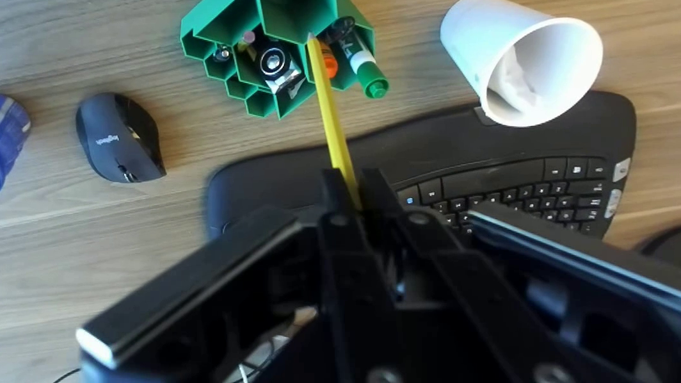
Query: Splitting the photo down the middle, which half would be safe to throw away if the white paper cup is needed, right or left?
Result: left
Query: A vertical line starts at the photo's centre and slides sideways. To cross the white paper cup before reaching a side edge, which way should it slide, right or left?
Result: right
